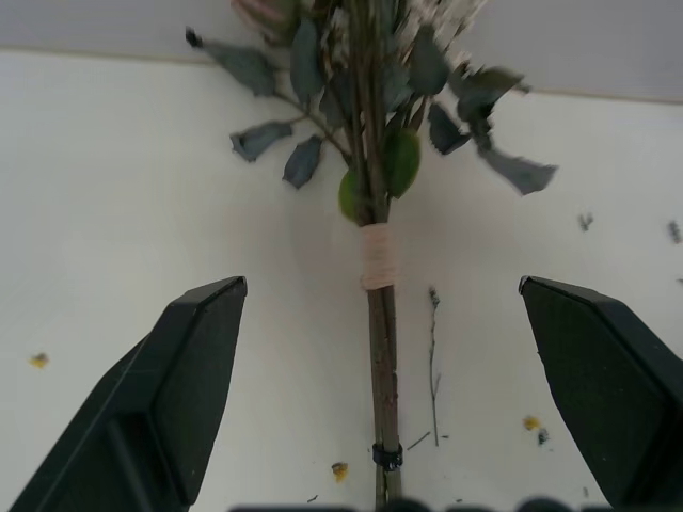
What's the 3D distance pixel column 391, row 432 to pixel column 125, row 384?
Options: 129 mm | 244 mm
129 mm
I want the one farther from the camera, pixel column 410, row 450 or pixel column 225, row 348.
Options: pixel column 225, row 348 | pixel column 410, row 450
pixel column 410, row 450
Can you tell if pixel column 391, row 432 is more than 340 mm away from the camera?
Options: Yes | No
No
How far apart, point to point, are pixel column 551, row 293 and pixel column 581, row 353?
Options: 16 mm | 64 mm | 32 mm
16 mm
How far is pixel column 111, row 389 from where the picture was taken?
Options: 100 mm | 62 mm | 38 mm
62 mm
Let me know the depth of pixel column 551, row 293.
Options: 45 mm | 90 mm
90 mm
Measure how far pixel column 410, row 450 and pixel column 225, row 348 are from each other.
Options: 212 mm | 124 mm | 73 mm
124 mm
